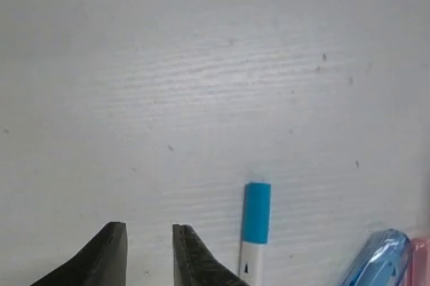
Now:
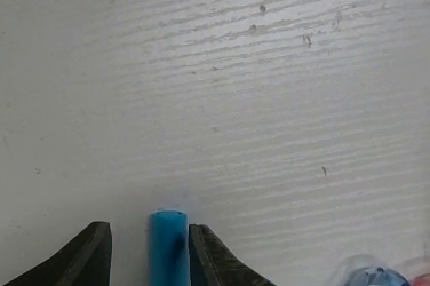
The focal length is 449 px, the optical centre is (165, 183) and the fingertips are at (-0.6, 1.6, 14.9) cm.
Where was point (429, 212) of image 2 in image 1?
[419, 197]
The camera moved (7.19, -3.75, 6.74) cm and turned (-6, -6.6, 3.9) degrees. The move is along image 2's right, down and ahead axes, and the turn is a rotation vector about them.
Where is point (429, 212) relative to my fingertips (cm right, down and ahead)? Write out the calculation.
Match in image 1: (419, 197)
Lens distortion: small
Corrected for the turn = (419, 197) rotated by (6, 6.6, -3.9) degrees = (492, 129)
Shift in y = 129 - 212 = -83 px
Pixels from centre = 129 - 183 = -54 px
Depth = (focal length * move down - pixels from centre * move ahead) / shift = (449 * (-3.75) - (-54) * 6.74) / (-83) = (-1683.75 - (-363.96)) / (-83) = -1319.79 / (-83) = 15.9 cm
Right of the camera ≈ 9.5 cm
Down from the camera ≈ 1.0 cm
Offset = (right, down, depth) - fingertips = (9.5, 1.0, 15.9) - (-0.6, 1.6, 14.9) = (10.1, -0.6, 1.0) cm
Between the fingers? no
